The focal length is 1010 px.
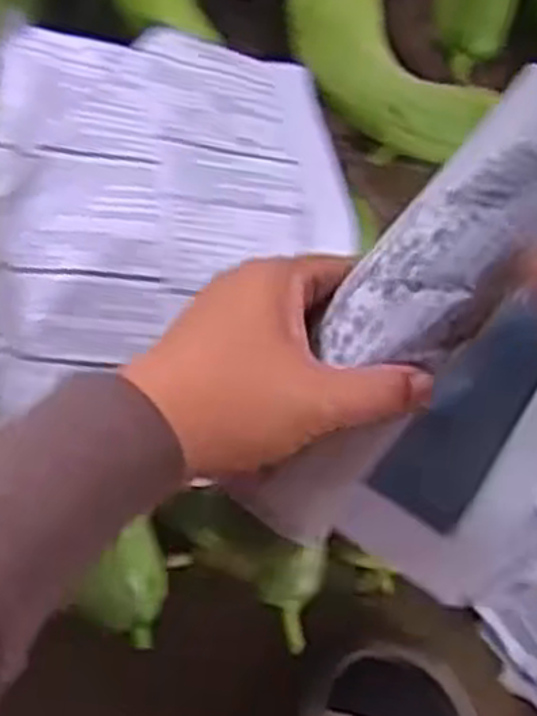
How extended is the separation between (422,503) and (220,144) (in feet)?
0.760

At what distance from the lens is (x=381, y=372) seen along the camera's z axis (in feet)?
1.190

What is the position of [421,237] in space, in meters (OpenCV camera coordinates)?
(0.055, -0.043, 0.372)

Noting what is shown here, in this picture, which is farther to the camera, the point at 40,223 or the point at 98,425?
the point at 40,223

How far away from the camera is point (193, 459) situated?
33.3 cm

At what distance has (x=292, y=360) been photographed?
352mm

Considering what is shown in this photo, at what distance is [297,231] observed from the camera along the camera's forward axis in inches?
21.01

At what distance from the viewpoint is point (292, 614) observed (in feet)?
1.831

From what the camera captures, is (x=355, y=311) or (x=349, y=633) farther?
(x=349, y=633)

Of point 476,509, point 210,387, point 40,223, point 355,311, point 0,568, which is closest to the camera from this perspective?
point 0,568

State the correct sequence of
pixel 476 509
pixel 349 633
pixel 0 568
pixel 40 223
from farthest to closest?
pixel 349 633 > pixel 40 223 > pixel 476 509 > pixel 0 568

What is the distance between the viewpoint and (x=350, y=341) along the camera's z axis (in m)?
0.374

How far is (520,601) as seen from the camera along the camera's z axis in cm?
61.3

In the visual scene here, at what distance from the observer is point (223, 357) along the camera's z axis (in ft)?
1.132

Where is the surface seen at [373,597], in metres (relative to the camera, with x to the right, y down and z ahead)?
(0.060, 0.137, 0.576)

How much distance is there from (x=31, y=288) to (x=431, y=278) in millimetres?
192

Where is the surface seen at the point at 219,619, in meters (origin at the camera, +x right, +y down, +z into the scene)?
(-0.031, 0.161, 0.618)

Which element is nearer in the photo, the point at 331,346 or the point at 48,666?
the point at 331,346

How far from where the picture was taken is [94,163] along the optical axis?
50.9cm

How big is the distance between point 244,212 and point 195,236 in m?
0.035

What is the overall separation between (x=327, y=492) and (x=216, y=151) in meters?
0.228

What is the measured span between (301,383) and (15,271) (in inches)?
6.98

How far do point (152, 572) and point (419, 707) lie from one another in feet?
0.630
